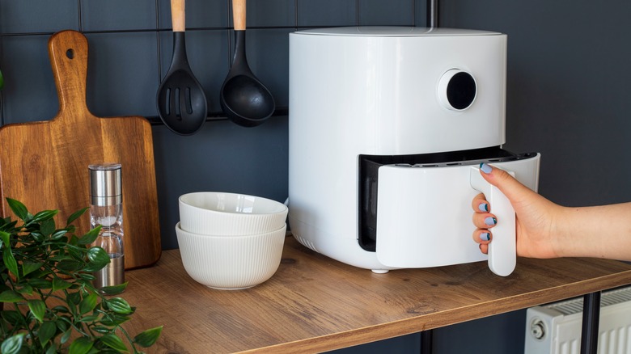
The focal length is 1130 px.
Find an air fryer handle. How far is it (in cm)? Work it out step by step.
Pixel: (501, 229)
Opposite edges: (478, 168), (510, 274)
Size in pixels = sqrt((510 - 478)^2 + (274 - 168)^2) = 111 px
True size: about 13.8 cm
Depth = focal length * true size / size in pixels = 1130 * 13.8 / 111 = 140.5 cm
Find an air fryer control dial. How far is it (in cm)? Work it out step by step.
Pixel: (457, 90)
Opposite edges: (455, 110), (459, 69)
Size in pixels = sqrt((459 - 455)^2 + (110 - 69)^2) = 41 px
True size: about 5.3 cm
Depth = focal length * true size / size in pixels = 1130 * 5.3 / 41 = 146.1 cm
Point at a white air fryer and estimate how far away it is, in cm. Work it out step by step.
Pixel: (398, 145)
Opposite edges: (369, 27), (427, 264)
Size in pixels = sqrt((427 - 369)^2 + (264 - 27)^2) = 244 px
True size: about 31.4 cm
Depth = focal length * true size / size in pixels = 1130 * 31.4 / 244 = 145.4 cm
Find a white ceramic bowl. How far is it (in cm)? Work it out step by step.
Pixel: (230, 258)
Opposite edges: (182, 258), (280, 257)
Size in pixels = sqrt((280 - 182)^2 + (258 - 257)^2) = 98 px
True size: about 12.4 cm
Depth = focal length * true size / size in pixels = 1130 * 12.4 / 98 = 143.0 cm
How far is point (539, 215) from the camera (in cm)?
144.8
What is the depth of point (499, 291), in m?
1.449
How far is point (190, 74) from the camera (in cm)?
157.0
